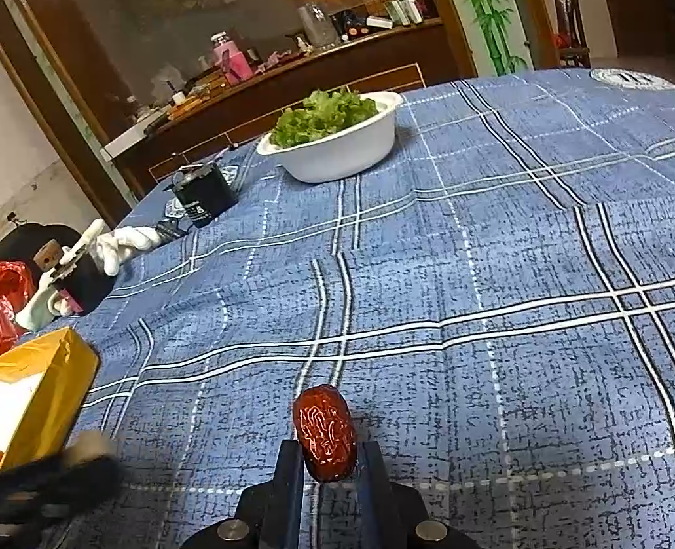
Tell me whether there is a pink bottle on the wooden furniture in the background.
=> Yes, a pink bottle is standing on the wooden furniture.
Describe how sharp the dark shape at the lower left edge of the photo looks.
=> It looks blurry and out of focus.
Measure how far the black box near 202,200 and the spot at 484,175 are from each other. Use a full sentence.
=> distance from the black box near 202,200 to the spot at 484,175 is roughly 11 inches
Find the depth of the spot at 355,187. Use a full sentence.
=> The camera sees the spot at 355,187 at a depth of 14 inches.
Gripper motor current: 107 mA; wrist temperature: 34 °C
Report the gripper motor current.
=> The gripper motor current is 107 mA.
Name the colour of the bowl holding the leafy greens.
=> White
